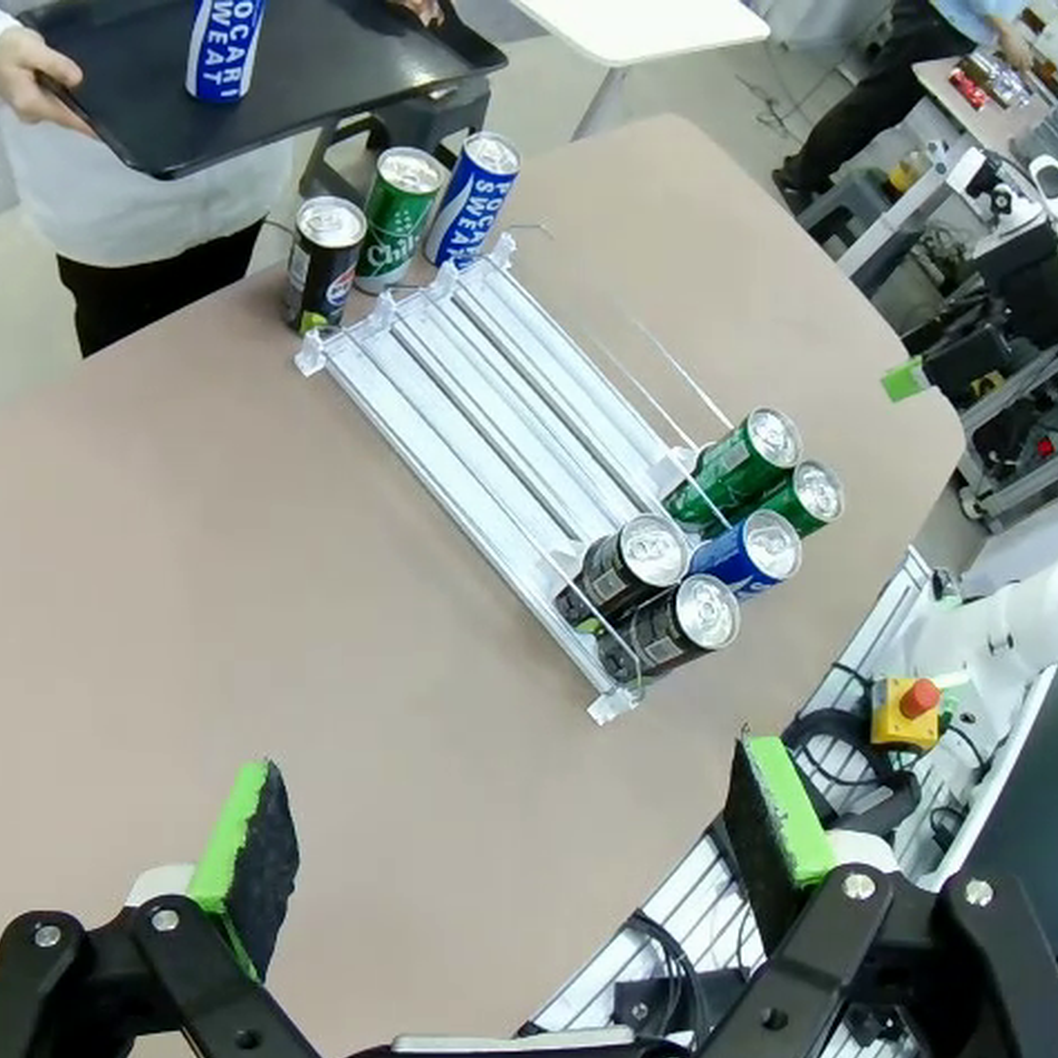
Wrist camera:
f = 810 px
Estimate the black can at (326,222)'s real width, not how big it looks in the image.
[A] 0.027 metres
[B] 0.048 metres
B
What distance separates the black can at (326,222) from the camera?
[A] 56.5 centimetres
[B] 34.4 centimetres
A
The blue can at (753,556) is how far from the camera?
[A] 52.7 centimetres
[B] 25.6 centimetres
A
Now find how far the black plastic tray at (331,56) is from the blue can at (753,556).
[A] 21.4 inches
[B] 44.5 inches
A
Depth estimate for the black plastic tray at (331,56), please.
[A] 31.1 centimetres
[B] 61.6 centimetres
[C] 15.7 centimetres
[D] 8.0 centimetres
B
